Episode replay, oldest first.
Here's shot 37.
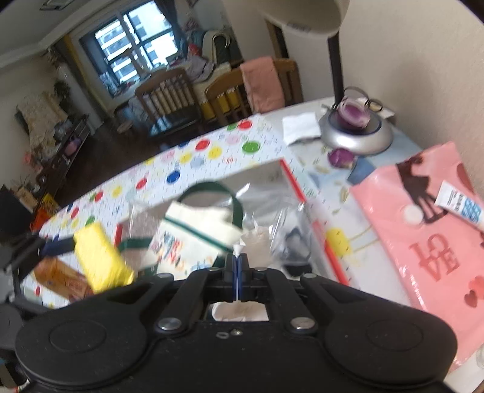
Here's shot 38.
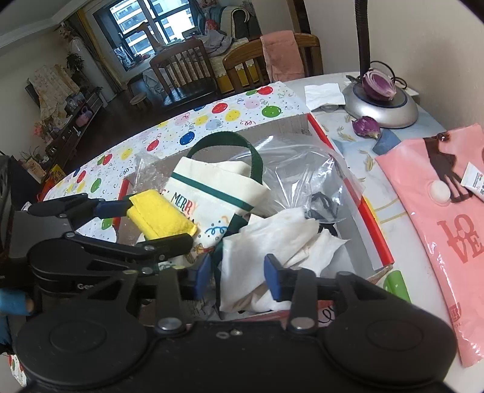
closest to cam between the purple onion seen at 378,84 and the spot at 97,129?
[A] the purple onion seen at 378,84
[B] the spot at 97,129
A
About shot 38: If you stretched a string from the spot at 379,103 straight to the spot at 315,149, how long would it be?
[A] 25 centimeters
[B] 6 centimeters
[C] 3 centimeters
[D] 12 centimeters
A
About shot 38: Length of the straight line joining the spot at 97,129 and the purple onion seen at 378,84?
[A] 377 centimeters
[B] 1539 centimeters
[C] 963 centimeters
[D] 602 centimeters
A
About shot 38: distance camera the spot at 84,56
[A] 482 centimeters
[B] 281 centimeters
B
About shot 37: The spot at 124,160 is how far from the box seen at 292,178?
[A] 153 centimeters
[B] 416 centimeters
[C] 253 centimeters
C
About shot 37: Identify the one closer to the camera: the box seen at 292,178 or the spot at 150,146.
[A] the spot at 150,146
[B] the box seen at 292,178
B
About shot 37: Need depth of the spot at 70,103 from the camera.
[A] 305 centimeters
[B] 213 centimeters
A
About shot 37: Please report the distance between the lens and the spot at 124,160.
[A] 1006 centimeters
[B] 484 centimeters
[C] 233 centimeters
C
